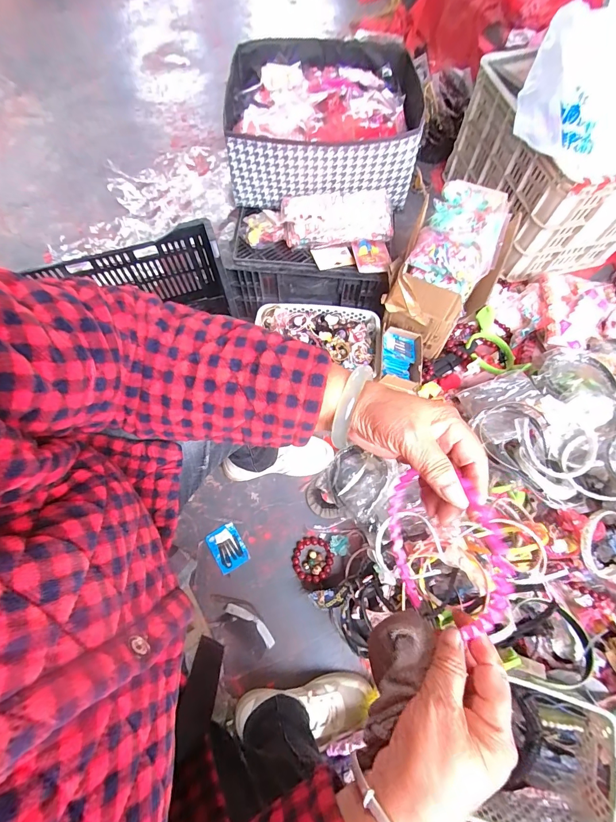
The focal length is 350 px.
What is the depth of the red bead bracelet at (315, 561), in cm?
72.5
